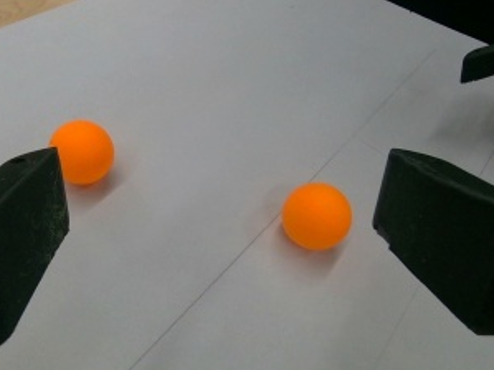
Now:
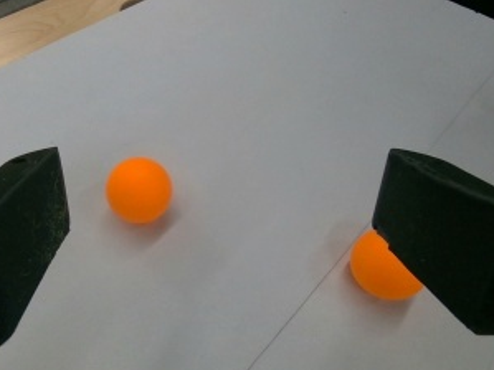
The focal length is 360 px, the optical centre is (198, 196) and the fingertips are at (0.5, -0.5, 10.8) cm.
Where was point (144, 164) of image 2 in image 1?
[86, 127]
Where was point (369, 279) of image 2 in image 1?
[300, 234]
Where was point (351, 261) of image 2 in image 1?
[283, 219]
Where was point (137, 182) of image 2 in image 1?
[80, 145]
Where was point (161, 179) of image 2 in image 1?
[103, 142]
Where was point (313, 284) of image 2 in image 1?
[247, 241]
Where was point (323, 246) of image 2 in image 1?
[258, 207]
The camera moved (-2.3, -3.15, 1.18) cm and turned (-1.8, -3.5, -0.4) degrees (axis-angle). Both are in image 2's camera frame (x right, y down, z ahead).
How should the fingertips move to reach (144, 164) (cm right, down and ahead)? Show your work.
Match in image 1: (86, 127)
Lens distortion: small
Corrected for the turn = (86, 127) rotated by (1.8, 3.5, 0.4) degrees = (110, 116)
Shift in y = 116 - 164 = -48 px
Pixels from centre = 116 - 196 = -80 px
Depth = (focal length · move down - pixels from centre · move ahead) / shift = (360 · (-3.15) - (-80) · 1.18) / (-48) = (-1134 - (-94.4)) / (-48) = -1039.6 / (-48) = 21.7 cm
Right of the camera = (x - centre x) · depth / focal length = (144 - 198) · 21.7 / 360 = -3.3 cm
Down from the camera = (y - centre y) · depth / focal length = (164 - 196) · 21.7 / 360 = -1.9 cm
From the fingertips = (right, down, depth) - fingertips = (-3.3, -1.9, 21.7) - (0.5, -0.5, 10.8) = (-3.8, -1.4, 10.9) cm
Between the fingers? no
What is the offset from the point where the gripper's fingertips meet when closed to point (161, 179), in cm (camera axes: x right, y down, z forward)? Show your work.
Match in image 1: (103, 142)
Lens distortion: small
Corrected for the turn = (103, 142) rotated by (1.8, 3.5, 0.4) degrees = (126, 131)
Shift in y = 131 - 179 = -48 px
Pixels from centre = 131 - 196 = -65 px
Depth = (focal length · move down - pixels from centre · move ahead) / shift = (360 · (-3.15) - (-65) · 1.18) / (-48) = (-1134 - (-76.7)) / (-48) = -1057.3 / (-48) = 22.0 cm
Right of the camera = (x - centre x) · depth / focal length = (161 - 198) · 22.0 / 360 = -2.3 cm
Down from the camera = (y - centre y) · depth / focal length = (179 - 196) · 22.0 / 360 = -1.0 cm
From the fingertips = (right, down, depth) - fingertips = (-2.3, -1.0, 22.0) - (0.5, -0.5, 10.8) = (-2.8, -0.5, 11.2) cm
Between the fingers? no
